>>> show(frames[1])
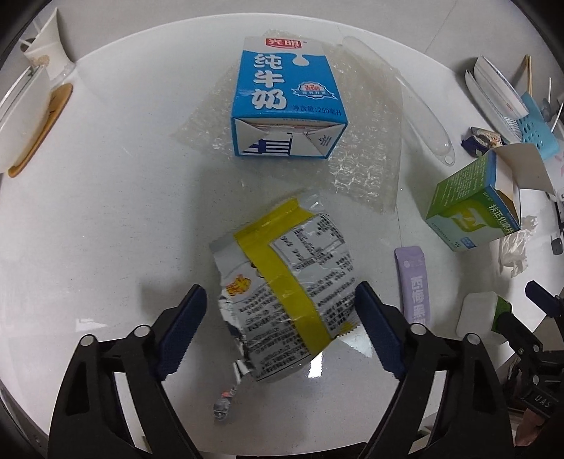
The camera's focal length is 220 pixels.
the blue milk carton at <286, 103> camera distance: 104 mm
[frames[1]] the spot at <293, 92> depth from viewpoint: 107 mm
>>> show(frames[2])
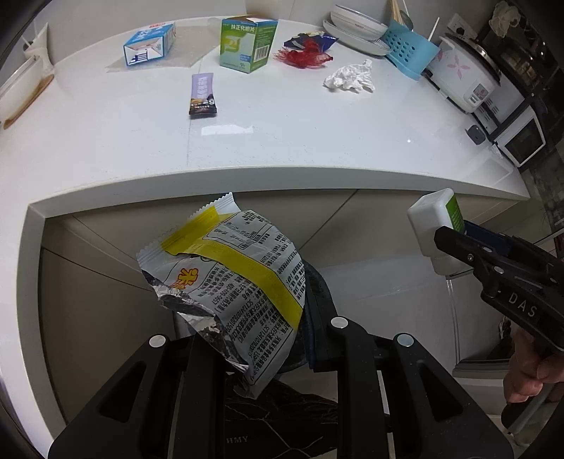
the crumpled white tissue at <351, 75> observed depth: 237 mm
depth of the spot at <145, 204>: 213 mm
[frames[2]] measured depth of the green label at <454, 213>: 132 mm
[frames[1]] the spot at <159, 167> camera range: 138 mm
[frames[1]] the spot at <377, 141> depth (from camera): 161 mm
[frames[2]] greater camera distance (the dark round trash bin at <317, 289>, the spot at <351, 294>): the spot at <351, 294>
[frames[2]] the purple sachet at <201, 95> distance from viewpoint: 183 mm
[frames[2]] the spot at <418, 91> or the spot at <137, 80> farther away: the spot at <418, 91>
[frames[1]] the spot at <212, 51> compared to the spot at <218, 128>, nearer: the spot at <218, 128>
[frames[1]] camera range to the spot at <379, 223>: 144 mm
